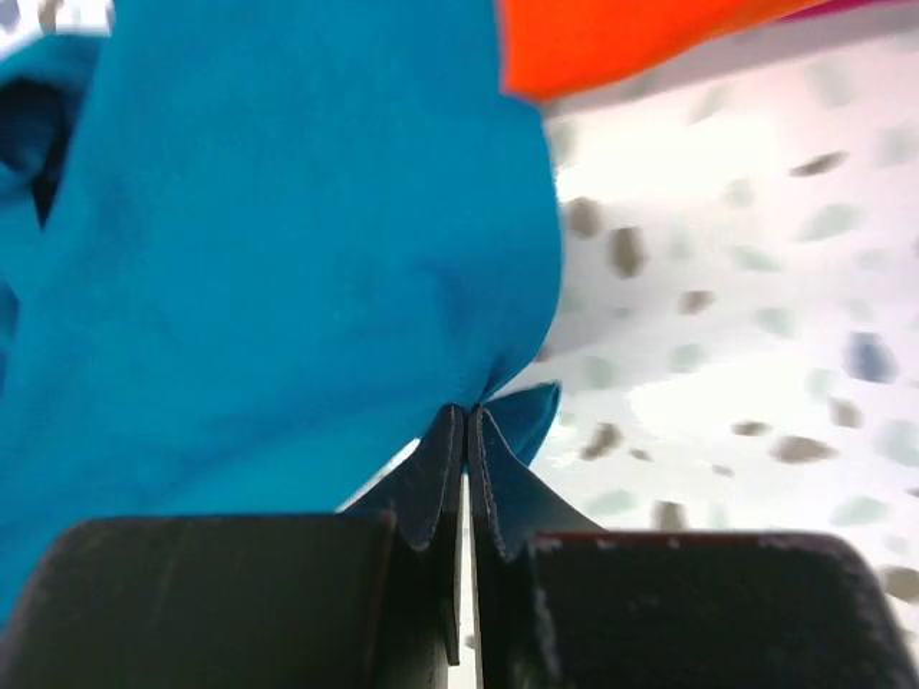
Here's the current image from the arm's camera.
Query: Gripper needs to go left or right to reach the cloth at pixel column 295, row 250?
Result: For the cloth at pixel column 295, row 250, it's left.
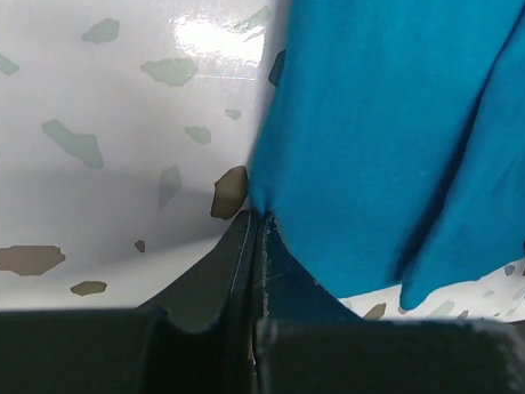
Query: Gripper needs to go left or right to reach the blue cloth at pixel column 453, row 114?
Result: For the blue cloth at pixel column 453, row 114, it's right.
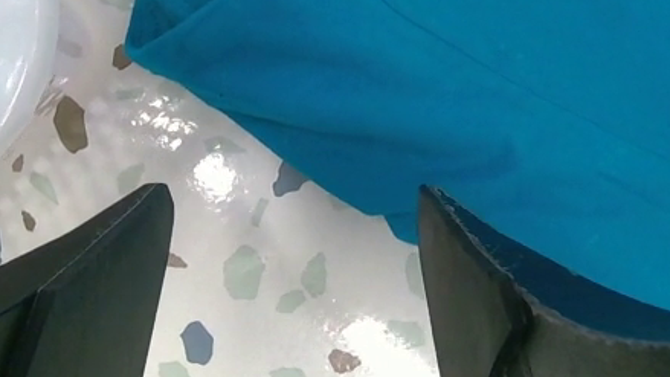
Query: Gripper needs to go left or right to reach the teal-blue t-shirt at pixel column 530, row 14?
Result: For the teal-blue t-shirt at pixel column 530, row 14, it's right.
